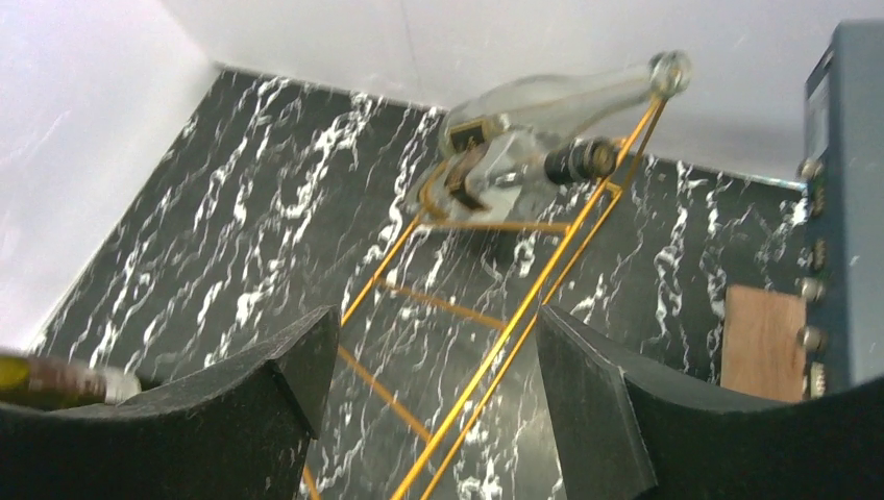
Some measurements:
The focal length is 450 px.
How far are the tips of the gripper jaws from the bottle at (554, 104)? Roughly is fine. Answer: Around 32 centimeters.
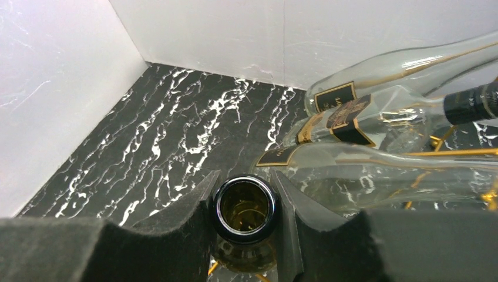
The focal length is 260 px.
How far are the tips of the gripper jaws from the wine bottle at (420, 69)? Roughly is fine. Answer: Around 27 centimeters.
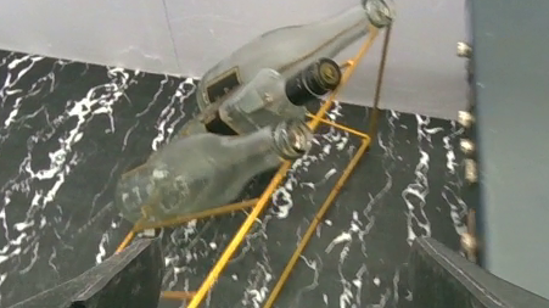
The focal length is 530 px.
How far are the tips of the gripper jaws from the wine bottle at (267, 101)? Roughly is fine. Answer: Around 35 centimeters.
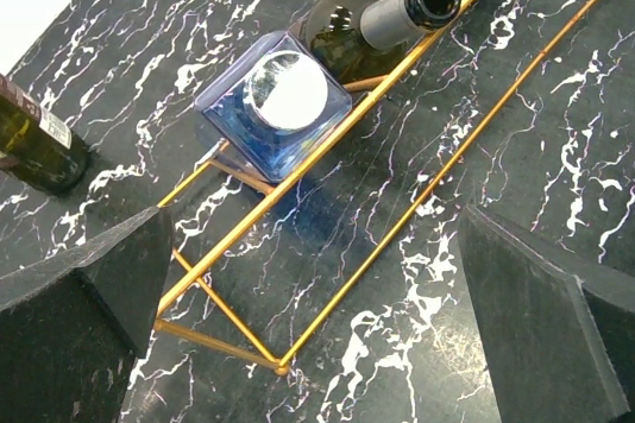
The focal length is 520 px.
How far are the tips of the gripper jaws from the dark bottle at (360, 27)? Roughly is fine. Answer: Around 19 centimeters.
